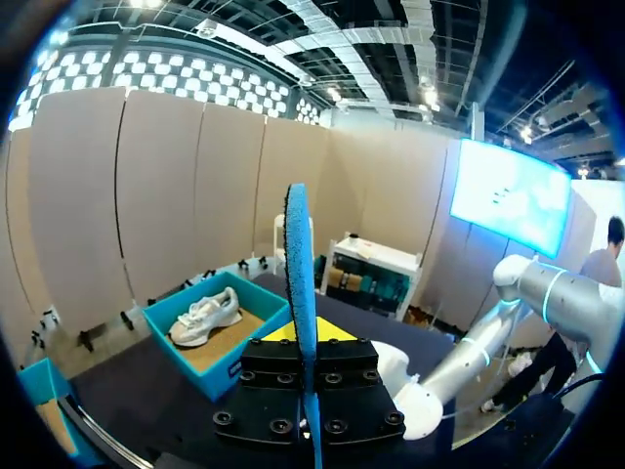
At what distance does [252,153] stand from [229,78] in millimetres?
4212

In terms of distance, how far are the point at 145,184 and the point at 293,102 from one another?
674.0 cm

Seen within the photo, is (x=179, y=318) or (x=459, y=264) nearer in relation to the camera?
(x=179, y=318)

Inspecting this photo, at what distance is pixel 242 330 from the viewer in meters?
0.638

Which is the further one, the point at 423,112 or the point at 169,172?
the point at 423,112

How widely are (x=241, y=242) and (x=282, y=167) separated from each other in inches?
40.09

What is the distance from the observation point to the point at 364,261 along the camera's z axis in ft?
5.311

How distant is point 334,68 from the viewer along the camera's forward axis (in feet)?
15.097

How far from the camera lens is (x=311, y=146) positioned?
233.3 centimetres

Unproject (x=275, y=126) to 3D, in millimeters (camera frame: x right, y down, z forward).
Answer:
(-396, -1287, 2088)

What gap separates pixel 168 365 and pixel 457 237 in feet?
7.198

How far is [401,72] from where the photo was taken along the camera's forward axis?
147.75 inches

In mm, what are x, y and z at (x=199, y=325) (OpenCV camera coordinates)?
(-339, 264, 527)

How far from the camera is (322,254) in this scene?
8.732 feet

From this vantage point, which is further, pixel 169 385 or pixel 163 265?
pixel 163 265

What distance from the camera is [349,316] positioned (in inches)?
31.95

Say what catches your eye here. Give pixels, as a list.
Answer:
- insole (298, 284)

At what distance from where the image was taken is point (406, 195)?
1.897 m
